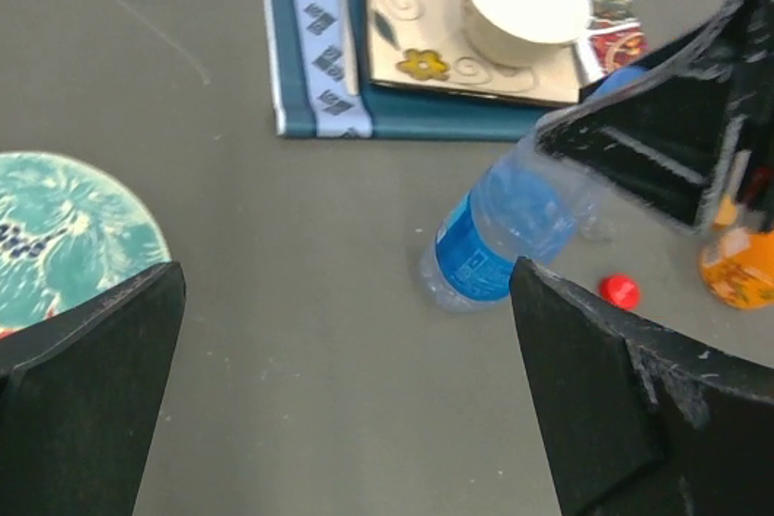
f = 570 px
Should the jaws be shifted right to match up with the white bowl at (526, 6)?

Yep

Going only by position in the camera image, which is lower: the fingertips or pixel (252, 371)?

Pixel (252, 371)

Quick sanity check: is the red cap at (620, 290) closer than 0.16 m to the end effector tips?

Nope

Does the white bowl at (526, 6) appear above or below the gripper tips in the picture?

Above

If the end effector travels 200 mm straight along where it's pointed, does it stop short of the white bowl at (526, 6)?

Yep

